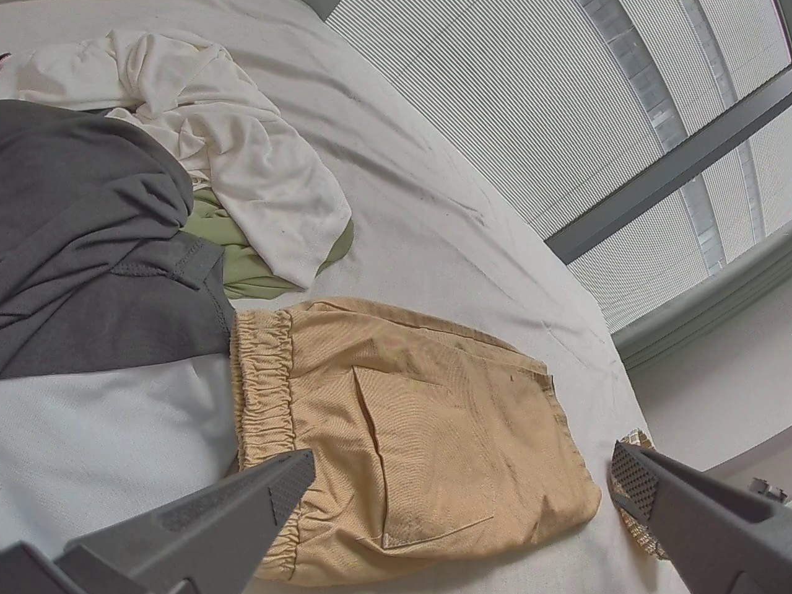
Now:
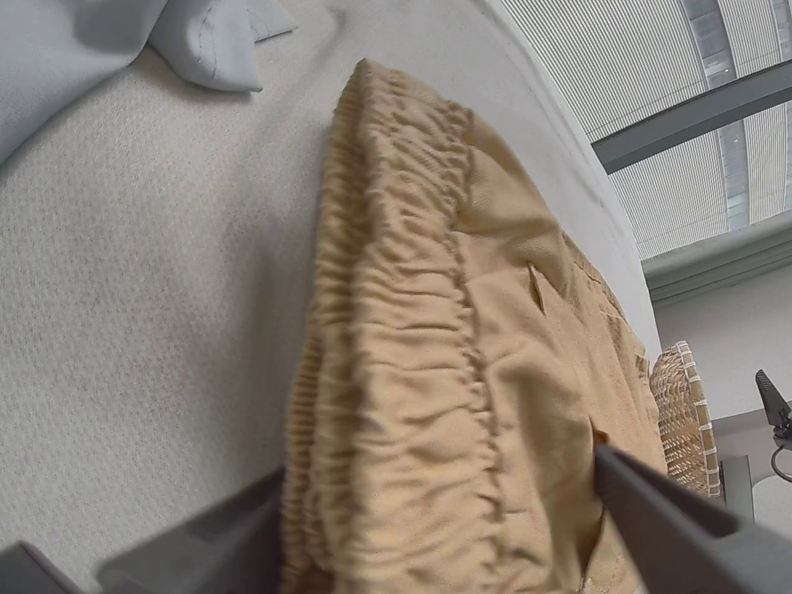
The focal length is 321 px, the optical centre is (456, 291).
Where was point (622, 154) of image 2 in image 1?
[600, 228]
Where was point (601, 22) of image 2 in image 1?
[554, 118]
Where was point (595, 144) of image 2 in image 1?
[568, 225]
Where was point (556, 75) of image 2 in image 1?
[522, 172]
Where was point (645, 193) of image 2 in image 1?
[623, 259]
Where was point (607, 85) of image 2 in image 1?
[569, 171]
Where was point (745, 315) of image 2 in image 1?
[743, 348]
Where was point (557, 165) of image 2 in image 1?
[510, 311]
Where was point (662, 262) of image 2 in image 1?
[653, 317]
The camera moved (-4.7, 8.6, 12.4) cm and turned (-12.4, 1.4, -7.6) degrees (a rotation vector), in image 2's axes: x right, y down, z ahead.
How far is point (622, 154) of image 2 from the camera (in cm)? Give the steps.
Match in image 1: (600, 228)
Lens distortion: too large to triangulate
Depth by eye ≈ 118.2 cm
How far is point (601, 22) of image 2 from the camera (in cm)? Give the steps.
Match in image 1: (554, 118)
Lens distortion: too large to triangulate
Depth by eye ≈ 84.3 cm
